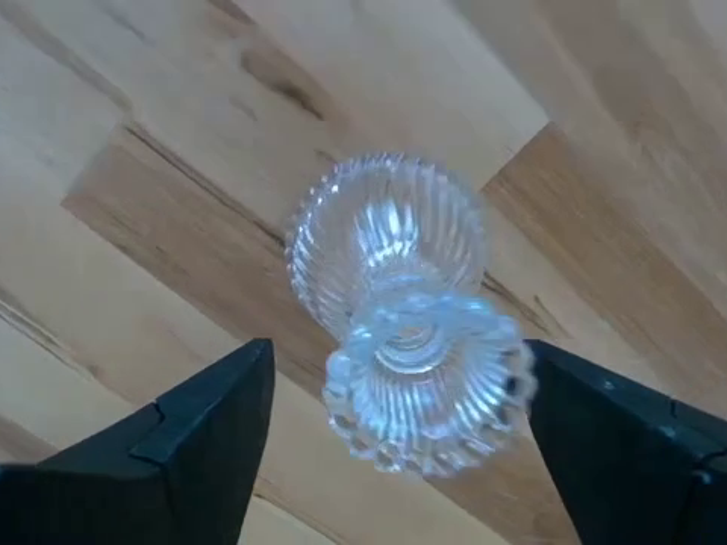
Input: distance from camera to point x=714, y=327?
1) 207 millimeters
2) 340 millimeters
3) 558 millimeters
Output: 1)
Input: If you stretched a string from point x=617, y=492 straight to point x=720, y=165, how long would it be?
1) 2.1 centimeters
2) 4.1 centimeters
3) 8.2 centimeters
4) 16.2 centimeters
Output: 4)
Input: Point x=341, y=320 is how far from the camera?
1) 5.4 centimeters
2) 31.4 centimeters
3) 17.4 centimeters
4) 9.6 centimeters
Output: 3)
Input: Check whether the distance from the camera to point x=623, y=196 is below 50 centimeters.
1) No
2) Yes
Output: 2)
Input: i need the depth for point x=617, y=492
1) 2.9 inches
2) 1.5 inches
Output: 1)
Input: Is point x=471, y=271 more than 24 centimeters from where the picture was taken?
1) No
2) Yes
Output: 1)
